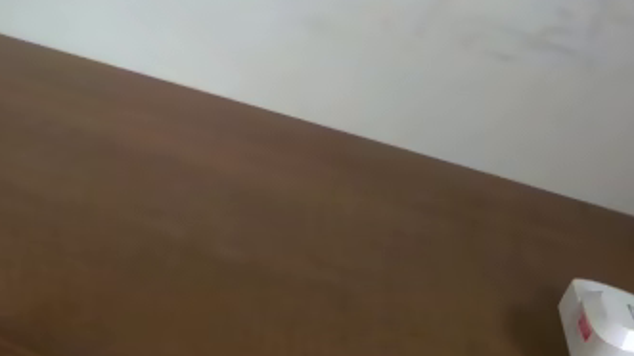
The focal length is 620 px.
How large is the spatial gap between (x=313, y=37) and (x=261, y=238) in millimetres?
248

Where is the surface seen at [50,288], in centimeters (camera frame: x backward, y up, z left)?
(-34.2, -6.4, 15.3)

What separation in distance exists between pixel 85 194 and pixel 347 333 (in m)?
0.207

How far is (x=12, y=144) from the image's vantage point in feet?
1.505

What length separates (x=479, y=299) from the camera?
0.447 metres

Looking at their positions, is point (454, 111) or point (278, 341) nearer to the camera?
point (278, 341)

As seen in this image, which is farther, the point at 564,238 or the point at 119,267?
the point at 564,238

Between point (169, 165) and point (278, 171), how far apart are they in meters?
0.094

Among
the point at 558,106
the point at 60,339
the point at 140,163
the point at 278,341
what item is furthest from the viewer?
the point at 558,106

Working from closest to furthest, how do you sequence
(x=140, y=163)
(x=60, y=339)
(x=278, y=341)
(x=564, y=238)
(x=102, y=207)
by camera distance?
(x=60, y=339) < (x=278, y=341) < (x=102, y=207) < (x=140, y=163) < (x=564, y=238)

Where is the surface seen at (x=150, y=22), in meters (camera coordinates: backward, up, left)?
(-0.623, 0.161, 0.172)

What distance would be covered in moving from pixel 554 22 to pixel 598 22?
35 millimetres

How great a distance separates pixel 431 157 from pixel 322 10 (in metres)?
0.182

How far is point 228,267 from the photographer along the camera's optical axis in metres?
0.402

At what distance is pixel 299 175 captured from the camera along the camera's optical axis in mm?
540

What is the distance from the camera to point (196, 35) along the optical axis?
0.623m

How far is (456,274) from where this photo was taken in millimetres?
469

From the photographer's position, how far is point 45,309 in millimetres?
326

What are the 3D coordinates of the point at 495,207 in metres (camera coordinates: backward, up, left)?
(-0.581, -0.026, -0.156)

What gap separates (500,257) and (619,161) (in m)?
0.198

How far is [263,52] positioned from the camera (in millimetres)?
621

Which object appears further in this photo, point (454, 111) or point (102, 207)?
point (454, 111)

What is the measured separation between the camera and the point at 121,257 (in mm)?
382
